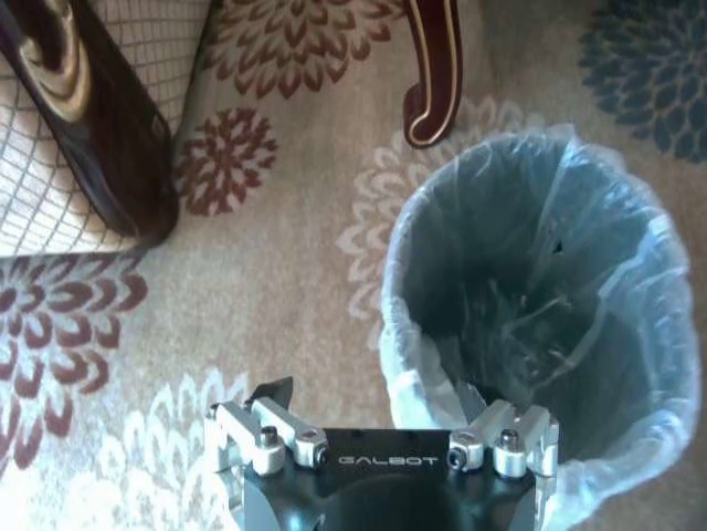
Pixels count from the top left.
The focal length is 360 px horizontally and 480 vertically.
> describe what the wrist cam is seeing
A Galbot gripper is over a patterned carpet next to a bin with a clear plastic liner, with dark wooden furniture legs near the top.
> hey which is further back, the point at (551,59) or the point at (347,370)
The point at (551,59)
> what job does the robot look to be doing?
Probably dropping trash into a bin
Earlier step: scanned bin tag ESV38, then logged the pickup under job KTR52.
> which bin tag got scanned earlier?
The scanned bin tag was ESV38.
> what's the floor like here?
It's a beige carpet with a floral pattern in dark red, pale and dark blue-grey tones.
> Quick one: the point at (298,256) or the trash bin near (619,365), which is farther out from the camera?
The point at (298,256)
